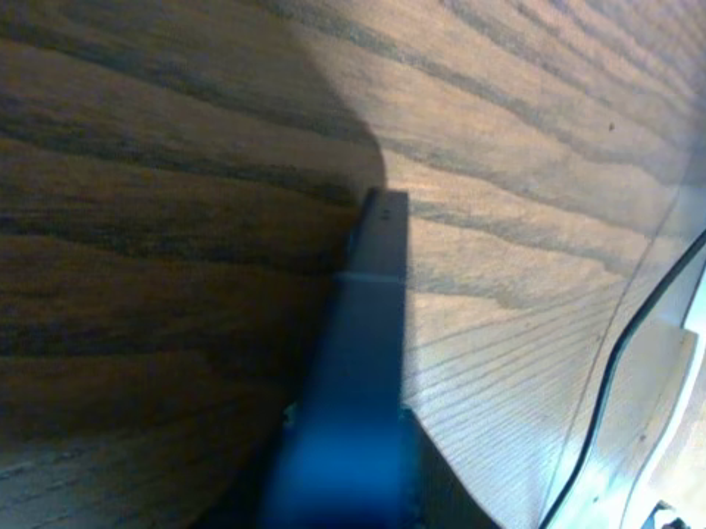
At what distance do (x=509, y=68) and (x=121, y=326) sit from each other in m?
0.098

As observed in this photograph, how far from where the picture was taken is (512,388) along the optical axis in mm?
175

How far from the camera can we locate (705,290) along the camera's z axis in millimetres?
365

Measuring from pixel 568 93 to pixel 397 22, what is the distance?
0.073 m

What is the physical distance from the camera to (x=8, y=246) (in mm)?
54

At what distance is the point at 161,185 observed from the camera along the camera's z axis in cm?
6.4

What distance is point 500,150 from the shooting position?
119 mm

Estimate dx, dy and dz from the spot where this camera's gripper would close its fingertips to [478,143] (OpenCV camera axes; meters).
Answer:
(0.030, -0.062, 0.016)

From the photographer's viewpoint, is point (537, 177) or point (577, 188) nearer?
point (537, 177)

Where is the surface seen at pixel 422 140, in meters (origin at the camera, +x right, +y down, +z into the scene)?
(0.014, -0.025, 0.098)

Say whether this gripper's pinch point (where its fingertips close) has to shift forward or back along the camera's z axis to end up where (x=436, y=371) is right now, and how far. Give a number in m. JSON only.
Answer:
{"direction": "forward", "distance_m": 0.037}

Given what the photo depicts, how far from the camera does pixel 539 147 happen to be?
13.1cm

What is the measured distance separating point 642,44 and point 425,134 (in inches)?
4.41

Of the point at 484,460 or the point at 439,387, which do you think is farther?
the point at 484,460

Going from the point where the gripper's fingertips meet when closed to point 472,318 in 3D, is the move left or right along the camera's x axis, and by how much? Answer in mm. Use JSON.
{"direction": "right", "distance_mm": 35}

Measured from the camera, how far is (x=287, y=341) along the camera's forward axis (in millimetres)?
90

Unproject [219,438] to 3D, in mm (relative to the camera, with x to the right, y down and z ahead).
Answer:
(-24, 31, 86)

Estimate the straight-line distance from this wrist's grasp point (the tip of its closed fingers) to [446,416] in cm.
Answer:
5.9

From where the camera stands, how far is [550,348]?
0.189 m

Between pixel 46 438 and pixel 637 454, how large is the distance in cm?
50.2

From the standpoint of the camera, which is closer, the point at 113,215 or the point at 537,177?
the point at 113,215

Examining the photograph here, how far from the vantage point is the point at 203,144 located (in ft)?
0.218

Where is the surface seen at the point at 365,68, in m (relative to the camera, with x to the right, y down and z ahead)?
(0.002, -0.034, 0.082)

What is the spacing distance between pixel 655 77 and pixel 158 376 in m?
0.196

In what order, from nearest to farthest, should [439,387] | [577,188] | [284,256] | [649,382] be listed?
[284,256], [439,387], [577,188], [649,382]

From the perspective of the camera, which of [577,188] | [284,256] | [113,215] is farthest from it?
[577,188]

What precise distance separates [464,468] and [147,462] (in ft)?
0.401
